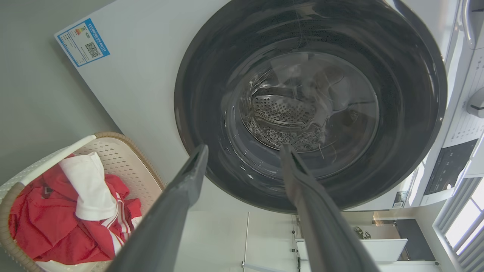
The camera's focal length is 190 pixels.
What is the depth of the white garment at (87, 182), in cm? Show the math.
Physical size ≈ 13.2 cm
Edges: (79, 155), (100, 220)
Size in pixels = √((100 - 79)² + (220 - 155)²) = 68 px
Distance from the camera = focal length × physical size / size in pixels = 190 × 13.2 / 68 = 36.9 cm
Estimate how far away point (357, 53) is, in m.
0.28
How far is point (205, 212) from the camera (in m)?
0.60
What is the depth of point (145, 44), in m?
0.33
